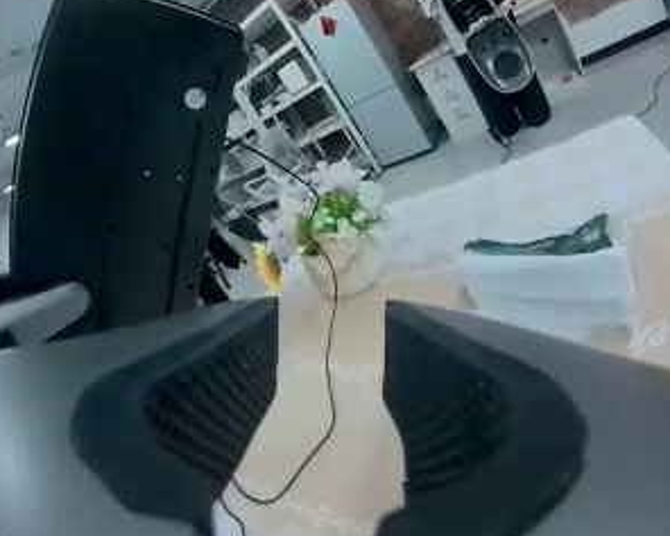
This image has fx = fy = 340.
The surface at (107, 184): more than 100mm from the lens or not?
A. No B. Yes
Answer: B. Yes
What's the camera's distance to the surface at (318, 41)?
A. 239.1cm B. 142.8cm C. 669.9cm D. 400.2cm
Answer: A. 239.1cm
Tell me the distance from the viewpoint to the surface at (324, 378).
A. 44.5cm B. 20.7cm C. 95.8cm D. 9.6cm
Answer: A. 44.5cm
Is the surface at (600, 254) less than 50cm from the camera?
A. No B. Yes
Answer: B. Yes
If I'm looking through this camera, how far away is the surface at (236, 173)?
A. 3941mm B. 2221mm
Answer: A. 3941mm
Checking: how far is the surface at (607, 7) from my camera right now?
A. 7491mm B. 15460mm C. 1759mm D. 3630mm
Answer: C. 1759mm
